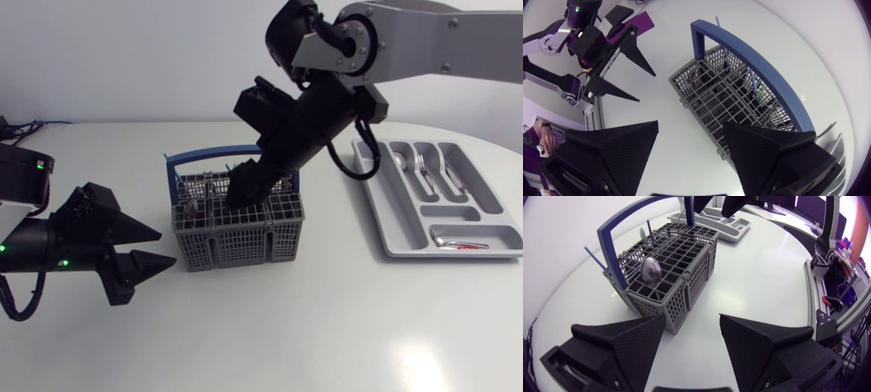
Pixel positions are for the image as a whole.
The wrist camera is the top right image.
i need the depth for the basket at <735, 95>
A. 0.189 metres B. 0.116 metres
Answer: A
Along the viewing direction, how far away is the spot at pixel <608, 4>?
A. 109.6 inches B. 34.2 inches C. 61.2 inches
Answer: C
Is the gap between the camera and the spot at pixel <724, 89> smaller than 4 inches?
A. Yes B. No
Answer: B
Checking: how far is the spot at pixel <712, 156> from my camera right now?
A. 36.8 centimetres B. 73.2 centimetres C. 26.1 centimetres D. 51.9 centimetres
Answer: C
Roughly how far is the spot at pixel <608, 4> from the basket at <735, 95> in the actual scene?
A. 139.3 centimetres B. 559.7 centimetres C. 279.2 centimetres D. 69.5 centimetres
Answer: C
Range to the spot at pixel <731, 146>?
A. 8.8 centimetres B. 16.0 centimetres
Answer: A
